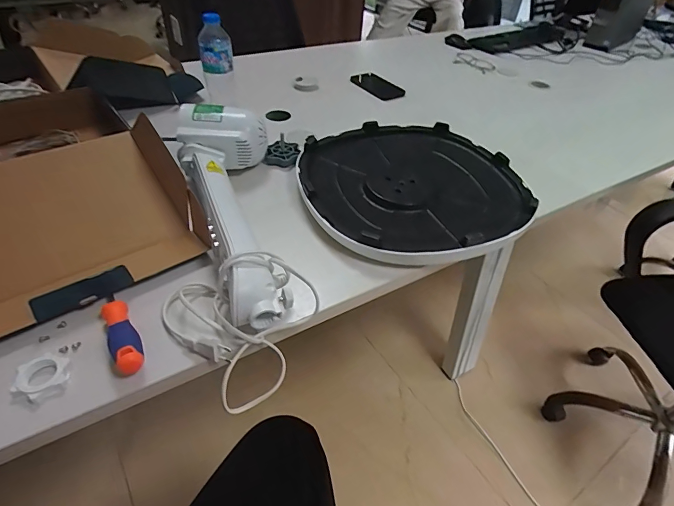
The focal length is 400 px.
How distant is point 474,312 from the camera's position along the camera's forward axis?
1233mm

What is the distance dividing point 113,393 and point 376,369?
1.01m

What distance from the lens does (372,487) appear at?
1.14 m

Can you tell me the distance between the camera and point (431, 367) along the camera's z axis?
4.424 feet

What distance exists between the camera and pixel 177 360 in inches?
18.24

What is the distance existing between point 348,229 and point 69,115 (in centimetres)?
63.3

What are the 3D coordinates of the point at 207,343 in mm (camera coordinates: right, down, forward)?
(-147, 103, 453)

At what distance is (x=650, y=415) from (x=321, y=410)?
3.168 ft

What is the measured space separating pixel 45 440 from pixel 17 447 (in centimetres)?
2.3

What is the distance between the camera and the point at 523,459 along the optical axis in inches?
48.30

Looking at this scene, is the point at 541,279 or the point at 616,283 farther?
the point at 541,279

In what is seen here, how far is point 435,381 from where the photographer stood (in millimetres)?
1318

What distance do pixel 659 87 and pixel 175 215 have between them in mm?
1668

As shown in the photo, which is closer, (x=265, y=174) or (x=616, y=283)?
(x=265, y=174)

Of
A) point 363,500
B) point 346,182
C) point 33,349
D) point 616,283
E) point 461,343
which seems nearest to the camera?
point 33,349

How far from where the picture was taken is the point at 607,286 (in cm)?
100.7

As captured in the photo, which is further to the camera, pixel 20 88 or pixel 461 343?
pixel 461 343

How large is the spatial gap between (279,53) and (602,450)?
5.310 feet

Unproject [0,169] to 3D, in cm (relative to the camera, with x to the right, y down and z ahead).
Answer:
(-50.1, -12.4, 59.3)

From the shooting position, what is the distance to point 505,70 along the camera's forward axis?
130.7 cm

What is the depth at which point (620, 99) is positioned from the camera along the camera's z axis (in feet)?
4.34

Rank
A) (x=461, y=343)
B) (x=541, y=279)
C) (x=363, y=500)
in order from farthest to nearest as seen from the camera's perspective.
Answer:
(x=541, y=279), (x=461, y=343), (x=363, y=500)

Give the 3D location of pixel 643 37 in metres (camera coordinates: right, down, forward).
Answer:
(1.310, -0.919, 1.698)
